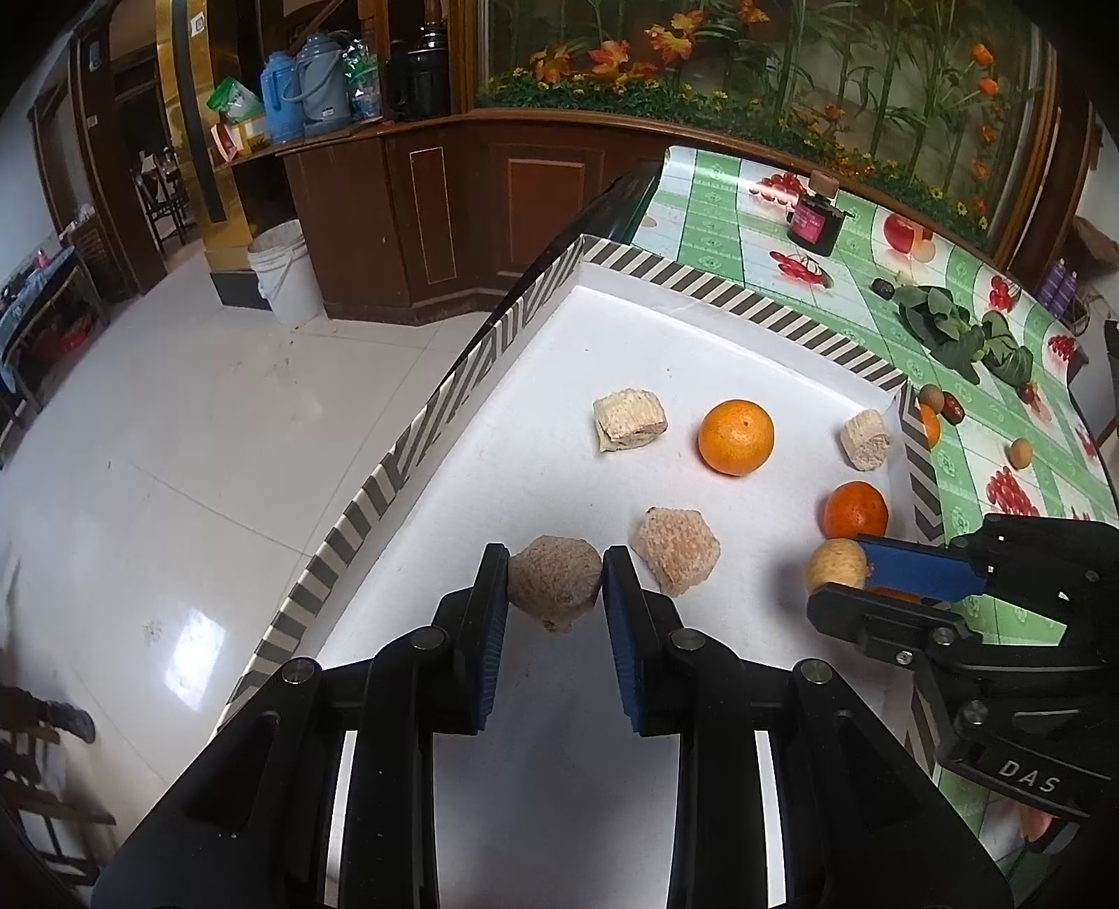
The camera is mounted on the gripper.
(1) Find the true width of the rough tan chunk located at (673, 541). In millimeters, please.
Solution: ~26 millimeters
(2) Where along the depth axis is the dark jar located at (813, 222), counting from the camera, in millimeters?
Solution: ~352 millimeters
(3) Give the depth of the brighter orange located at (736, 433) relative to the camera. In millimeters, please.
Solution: ~166 millimeters
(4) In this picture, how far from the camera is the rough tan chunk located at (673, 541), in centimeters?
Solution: ~14.6 centimeters
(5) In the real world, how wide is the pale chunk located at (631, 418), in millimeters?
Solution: ~28 millimeters
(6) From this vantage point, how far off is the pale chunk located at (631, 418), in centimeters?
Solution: ~16.9 centimeters
